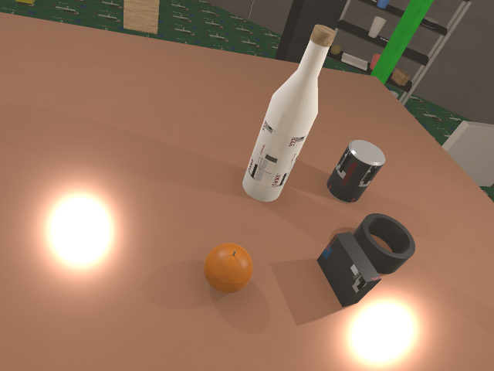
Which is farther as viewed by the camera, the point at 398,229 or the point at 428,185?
the point at 428,185

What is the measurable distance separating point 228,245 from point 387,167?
530mm

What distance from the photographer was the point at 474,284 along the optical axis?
60.4cm

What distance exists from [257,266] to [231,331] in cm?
11.0

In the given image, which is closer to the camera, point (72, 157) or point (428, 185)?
point (72, 157)

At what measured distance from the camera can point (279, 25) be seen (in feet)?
11.08

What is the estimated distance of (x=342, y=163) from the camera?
63.9 centimetres

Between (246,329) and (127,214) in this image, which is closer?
(246,329)

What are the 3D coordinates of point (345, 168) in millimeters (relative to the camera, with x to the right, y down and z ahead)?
(188, -32, 632)

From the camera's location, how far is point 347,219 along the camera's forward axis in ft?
2.10

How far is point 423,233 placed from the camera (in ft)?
2.20

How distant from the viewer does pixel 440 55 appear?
9.609ft

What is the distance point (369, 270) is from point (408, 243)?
0.15m

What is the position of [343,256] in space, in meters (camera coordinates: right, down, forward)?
(0.141, 0.104, 0.488)

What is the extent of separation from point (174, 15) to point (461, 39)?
8.233 ft

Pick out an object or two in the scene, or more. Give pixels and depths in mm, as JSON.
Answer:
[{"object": "can", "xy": [355, 171], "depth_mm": 619}]

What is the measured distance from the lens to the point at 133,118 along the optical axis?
2.264 feet

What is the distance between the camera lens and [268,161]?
0.55m
